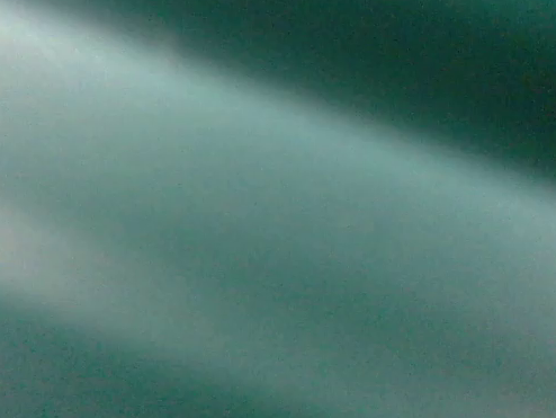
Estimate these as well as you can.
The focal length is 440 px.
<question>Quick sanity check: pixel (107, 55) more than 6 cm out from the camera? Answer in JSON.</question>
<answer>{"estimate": false}</answer>
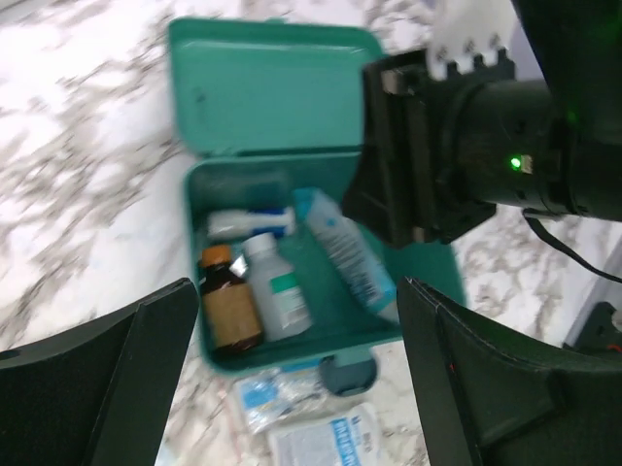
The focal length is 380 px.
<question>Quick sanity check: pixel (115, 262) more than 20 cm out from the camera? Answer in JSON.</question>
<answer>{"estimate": true}</answer>
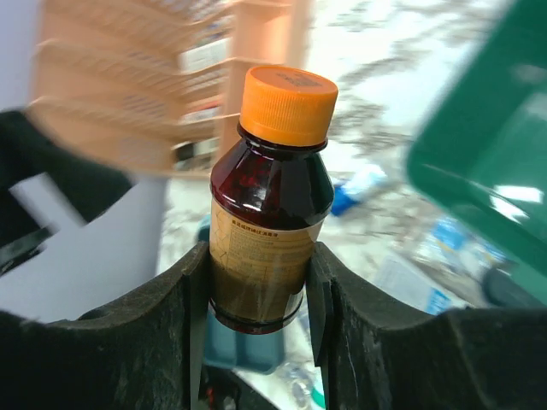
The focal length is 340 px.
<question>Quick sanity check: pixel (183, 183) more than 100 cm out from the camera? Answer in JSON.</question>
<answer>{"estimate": false}</answer>
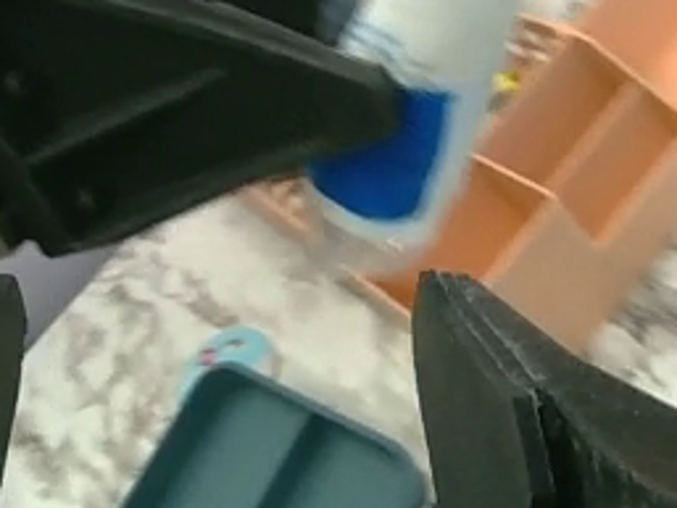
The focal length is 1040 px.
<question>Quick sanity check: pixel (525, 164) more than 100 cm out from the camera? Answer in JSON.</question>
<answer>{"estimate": false}</answer>
